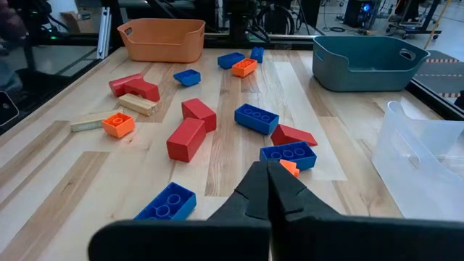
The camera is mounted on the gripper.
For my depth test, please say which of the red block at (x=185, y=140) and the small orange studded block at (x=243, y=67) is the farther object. small orange studded block
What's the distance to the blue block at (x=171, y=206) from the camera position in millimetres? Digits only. 233
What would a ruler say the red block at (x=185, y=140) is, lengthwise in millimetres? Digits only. 65
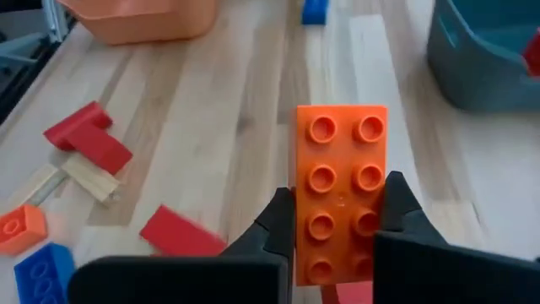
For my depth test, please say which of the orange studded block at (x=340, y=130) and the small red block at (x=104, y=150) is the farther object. small red block
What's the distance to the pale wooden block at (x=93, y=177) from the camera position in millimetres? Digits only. 271
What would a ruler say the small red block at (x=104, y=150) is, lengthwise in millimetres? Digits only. 65
